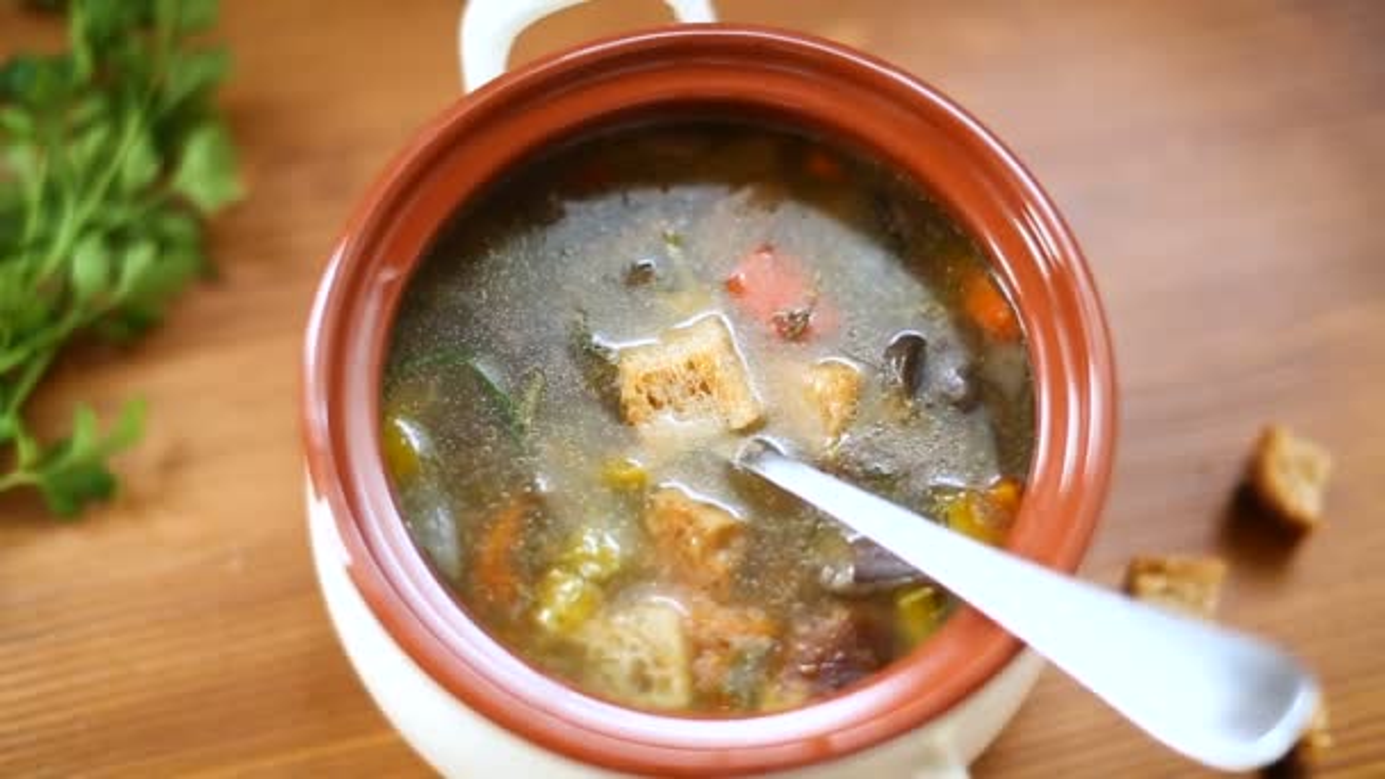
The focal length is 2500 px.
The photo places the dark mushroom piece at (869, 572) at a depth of 39.0 cm.
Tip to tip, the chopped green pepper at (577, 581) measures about 1.8 cm.
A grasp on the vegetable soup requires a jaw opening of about 10.6 cm.
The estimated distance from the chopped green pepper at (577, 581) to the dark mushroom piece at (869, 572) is 4.6 cm.
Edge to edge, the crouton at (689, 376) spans 2.1 cm.
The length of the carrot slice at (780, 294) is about 1.9 cm.
